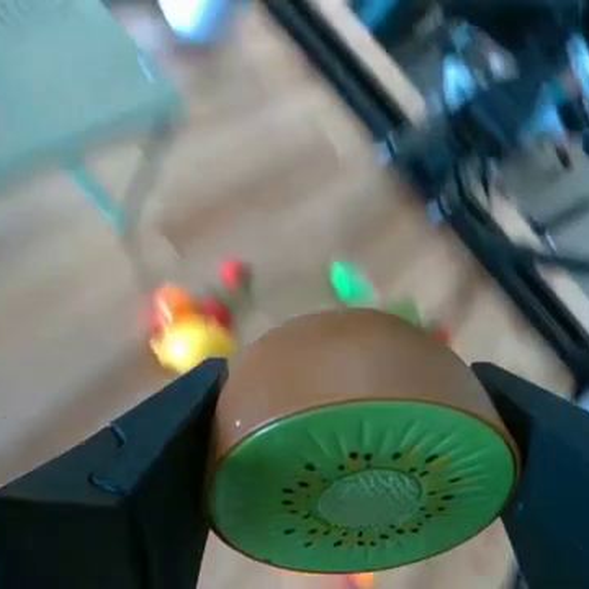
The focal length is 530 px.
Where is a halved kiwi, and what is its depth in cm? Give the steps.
Pixel: (365, 460)
Endpoints: (215, 440), (509, 440)
Size in the image = 509 - 215 = 294 px
Physical size ≈ 4.3 cm
Depth = focal length * physical size / size in the image = 530 * 4.3 / 294 = 7.8 cm
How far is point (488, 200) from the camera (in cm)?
75.9
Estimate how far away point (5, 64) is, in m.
0.28
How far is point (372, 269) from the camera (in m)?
0.60
